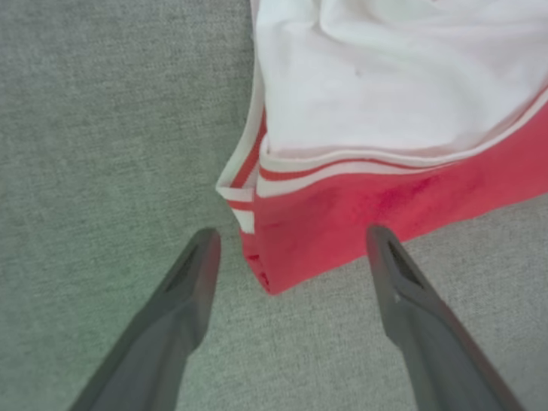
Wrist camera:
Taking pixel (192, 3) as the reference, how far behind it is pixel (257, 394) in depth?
32 mm
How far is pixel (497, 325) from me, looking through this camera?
173 mm
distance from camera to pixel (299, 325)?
158 mm
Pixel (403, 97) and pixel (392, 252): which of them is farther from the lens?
pixel (403, 97)
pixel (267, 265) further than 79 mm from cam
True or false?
true
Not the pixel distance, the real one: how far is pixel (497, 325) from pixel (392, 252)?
119 mm
